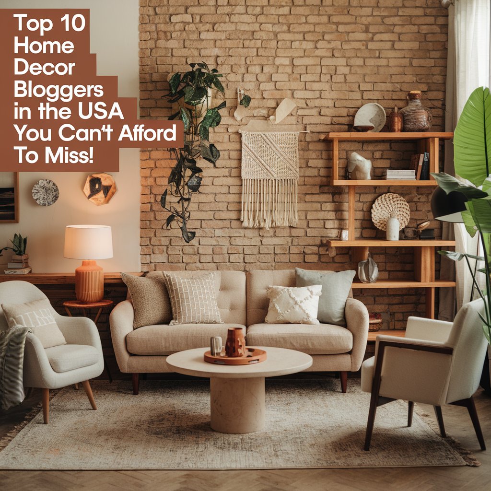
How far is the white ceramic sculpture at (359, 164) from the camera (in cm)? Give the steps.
Edges: (355, 152), (355, 180)
Real size ≈ 24.1 cm
Size in pixels = 180 − 152 = 28 px
Focal length ≈ 560 px
Distance from the camera = focal length × real size / size in pixels = 560 × 24.1 / 28 = 482.0 cm
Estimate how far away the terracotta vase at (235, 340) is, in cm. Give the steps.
Edges: (235, 326), (235, 357)
Real size ≈ 18.5 cm
Size in pixels = 357 − 326 = 31 px
Distance from the camera = focal length × real size / size in pixels = 560 × 18.5 / 31 = 334.2 cm
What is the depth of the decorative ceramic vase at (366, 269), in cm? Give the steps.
Edges: (369, 256), (369, 283)
Real size ≈ 23.1 cm
Size in pixels = 283 − 256 = 27 px
Distance from the camera = focal length × real size / size in pixels = 560 × 23.1 / 27 = 479.1 cm
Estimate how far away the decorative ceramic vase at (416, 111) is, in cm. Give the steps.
Edges: (415, 90), (415, 132)
Real size ≈ 36.1 cm
Size in pixels = 132 − 90 = 42 px
Distance from the camera = focal length × real size / size in pixels = 560 × 36.1 / 42 = 481.3 cm
